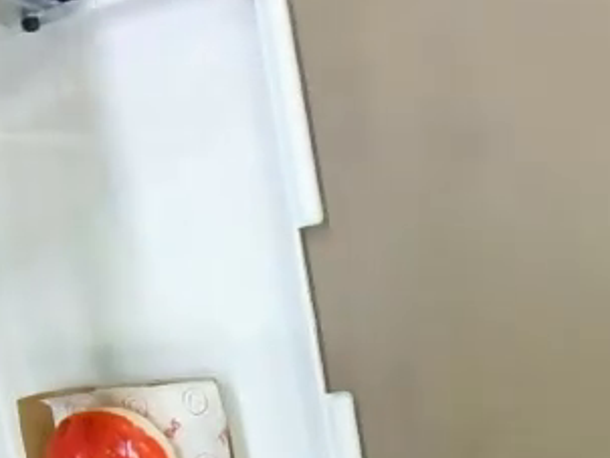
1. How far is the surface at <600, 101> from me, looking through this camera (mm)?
The surface at <600, 101> sits about 432 millimeters away.
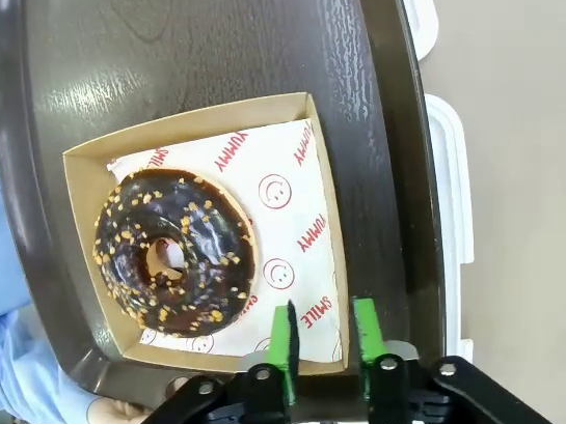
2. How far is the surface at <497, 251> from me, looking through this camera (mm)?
The surface at <497, 251> sits about 394 millimeters away.
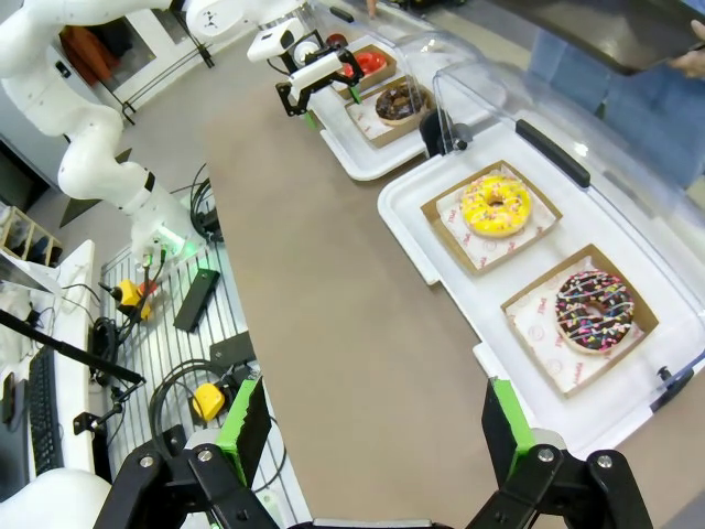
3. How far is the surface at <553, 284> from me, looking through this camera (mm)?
The surface at <553, 284> sits about 432 millimeters away.
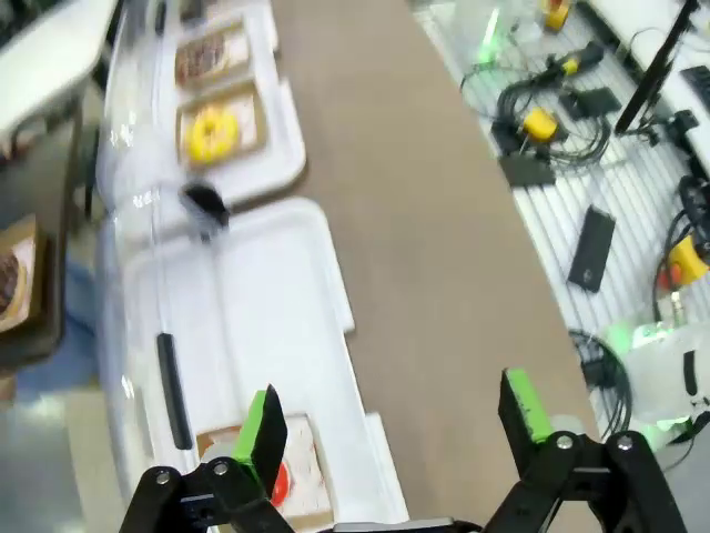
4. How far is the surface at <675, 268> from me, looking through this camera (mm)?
The surface at <675, 268> sits about 635 millimeters away.
